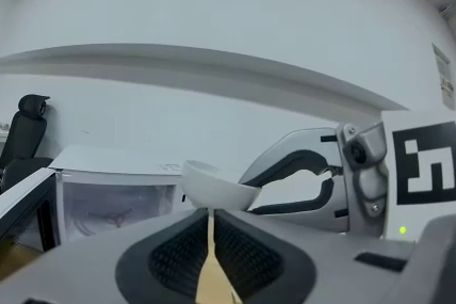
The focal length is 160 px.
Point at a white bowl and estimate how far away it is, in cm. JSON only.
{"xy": [205, 186], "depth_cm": 15.3}
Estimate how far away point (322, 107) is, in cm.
78.1
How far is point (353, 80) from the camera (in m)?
0.608
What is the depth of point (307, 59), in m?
0.627
